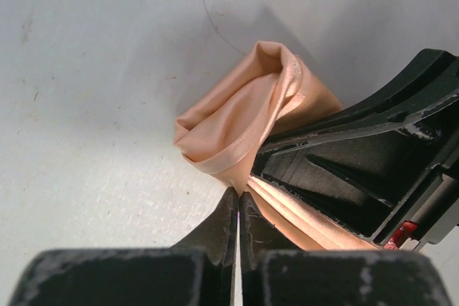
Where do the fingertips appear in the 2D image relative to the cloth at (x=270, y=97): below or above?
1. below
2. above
1

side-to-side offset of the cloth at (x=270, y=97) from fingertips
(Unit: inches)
0.6 in to the right

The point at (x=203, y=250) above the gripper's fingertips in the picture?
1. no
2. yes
1

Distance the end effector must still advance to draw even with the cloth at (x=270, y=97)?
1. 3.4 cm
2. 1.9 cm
1

